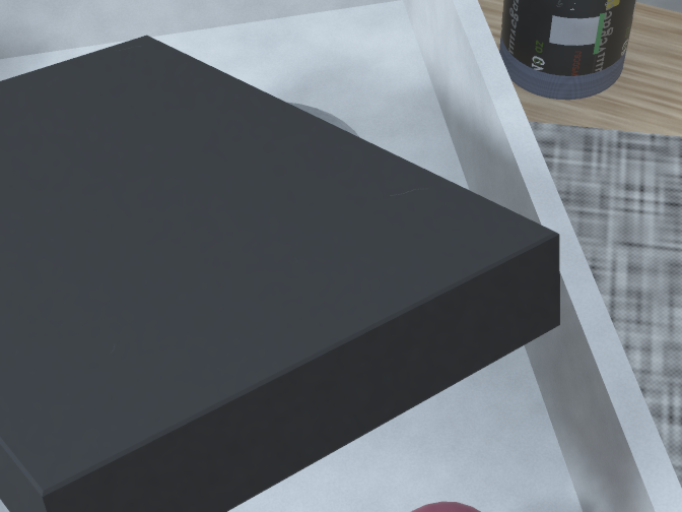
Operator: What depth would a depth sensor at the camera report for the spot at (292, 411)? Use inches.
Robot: 11.1 inches.
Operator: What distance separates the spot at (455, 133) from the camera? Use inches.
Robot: 20.2 inches.
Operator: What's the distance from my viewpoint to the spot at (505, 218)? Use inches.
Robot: 12.9 inches.
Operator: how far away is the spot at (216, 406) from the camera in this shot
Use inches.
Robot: 10.5 inches.
